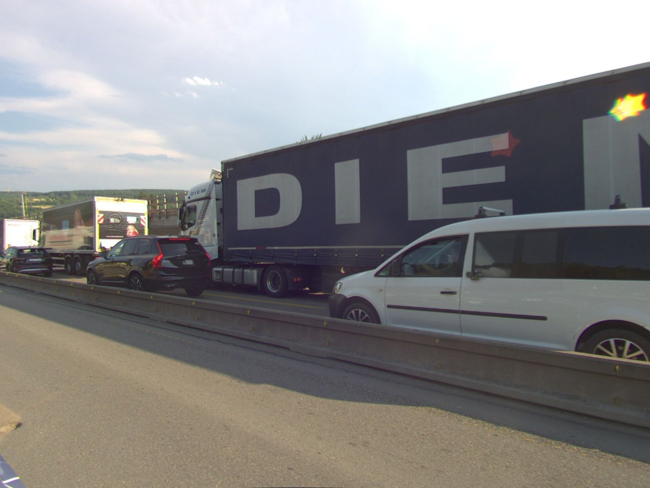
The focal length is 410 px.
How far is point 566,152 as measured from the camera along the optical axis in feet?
23.0

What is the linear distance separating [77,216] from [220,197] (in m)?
11.4

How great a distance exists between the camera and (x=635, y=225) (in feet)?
13.6

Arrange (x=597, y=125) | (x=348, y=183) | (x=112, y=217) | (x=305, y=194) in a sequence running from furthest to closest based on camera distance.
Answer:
(x=112, y=217)
(x=305, y=194)
(x=348, y=183)
(x=597, y=125)

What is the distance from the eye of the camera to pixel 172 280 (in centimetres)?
977

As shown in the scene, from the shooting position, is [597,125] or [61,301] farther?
[61,301]

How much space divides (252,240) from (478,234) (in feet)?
25.2

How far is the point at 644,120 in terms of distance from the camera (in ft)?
20.9

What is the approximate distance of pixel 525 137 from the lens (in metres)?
7.36

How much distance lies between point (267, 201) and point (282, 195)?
0.63 meters

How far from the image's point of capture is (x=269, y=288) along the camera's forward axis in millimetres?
11271

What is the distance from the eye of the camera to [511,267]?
4699mm

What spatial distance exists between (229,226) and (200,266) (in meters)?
2.28

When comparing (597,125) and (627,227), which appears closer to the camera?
(627,227)

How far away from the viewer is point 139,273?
10393mm

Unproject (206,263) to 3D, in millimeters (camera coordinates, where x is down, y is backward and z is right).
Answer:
(491, -10431, -3125)

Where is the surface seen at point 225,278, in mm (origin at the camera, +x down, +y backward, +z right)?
(1040, -12444, -3118)

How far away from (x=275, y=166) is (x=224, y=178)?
7.18 feet

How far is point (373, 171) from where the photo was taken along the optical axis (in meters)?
9.22

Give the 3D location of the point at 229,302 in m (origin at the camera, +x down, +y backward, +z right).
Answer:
(1.49, -10.44, -2.50)

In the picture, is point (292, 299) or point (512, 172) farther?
point (292, 299)

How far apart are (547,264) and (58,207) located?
984 inches

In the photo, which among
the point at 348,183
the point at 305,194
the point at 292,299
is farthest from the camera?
the point at 292,299
